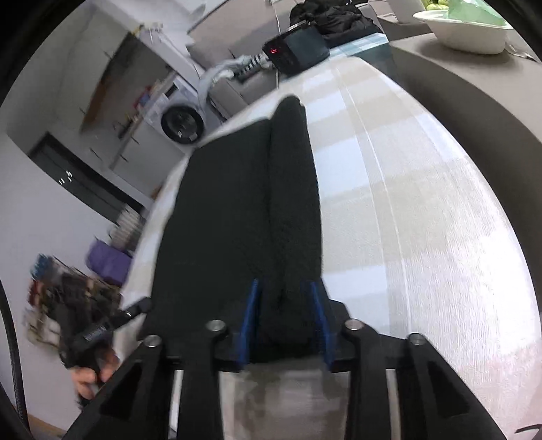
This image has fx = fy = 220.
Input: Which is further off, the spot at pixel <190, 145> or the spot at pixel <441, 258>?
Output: Between the spot at pixel <441, 258> and the spot at pixel <190, 145>, the one that lies farther from the camera is the spot at pixel <190, 145>.
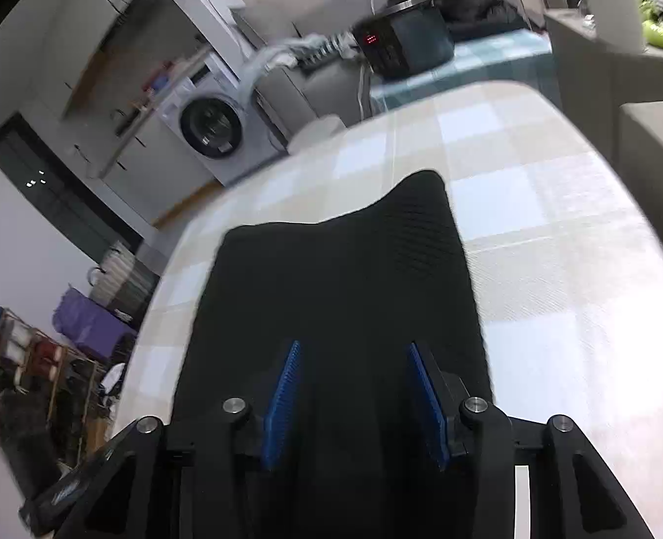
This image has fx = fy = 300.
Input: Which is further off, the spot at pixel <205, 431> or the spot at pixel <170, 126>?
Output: Between the spot at pixel <170, 126> and the spot at pixel <205, 431>, the one that lies farther from the camera is the spot at pixel <170, 126>.
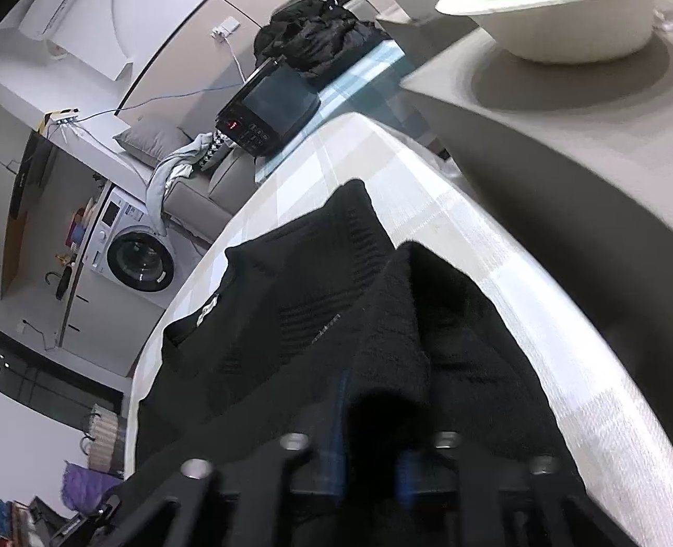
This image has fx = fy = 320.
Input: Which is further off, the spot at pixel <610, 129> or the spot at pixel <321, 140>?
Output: Between the spot at pixel <321, 140> and the spot at pixel <610, 129>, the one that lies farther from the camera is the spot at pixel <321, 140>.
